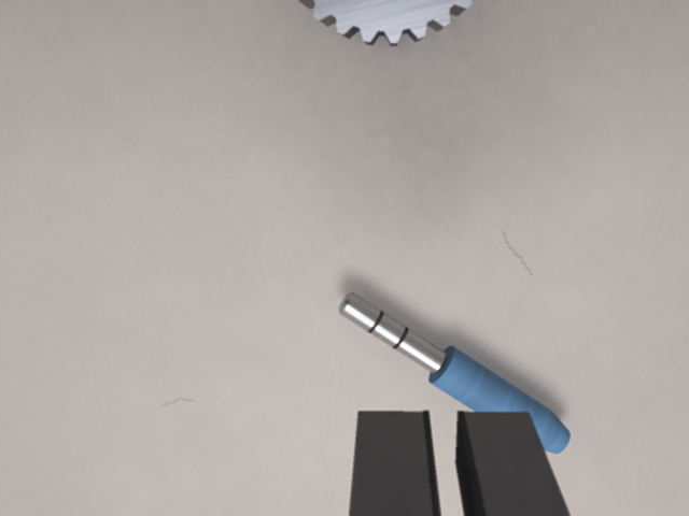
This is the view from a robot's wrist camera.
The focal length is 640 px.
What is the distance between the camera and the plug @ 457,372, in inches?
Approx. 6.1 inches

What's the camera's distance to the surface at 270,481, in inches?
Approx. 7.1 inches

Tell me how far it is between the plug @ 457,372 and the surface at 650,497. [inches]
Approx. 2.8 inches

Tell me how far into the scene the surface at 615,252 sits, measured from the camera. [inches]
Approx. 6.1 inches

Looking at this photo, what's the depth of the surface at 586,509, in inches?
Approx. 7.0 inches

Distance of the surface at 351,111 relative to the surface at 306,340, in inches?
Approx. 2.4 inches

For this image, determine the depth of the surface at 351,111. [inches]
Approx. 5.9 inches

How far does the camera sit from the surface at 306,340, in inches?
Approx. 6.6 inches

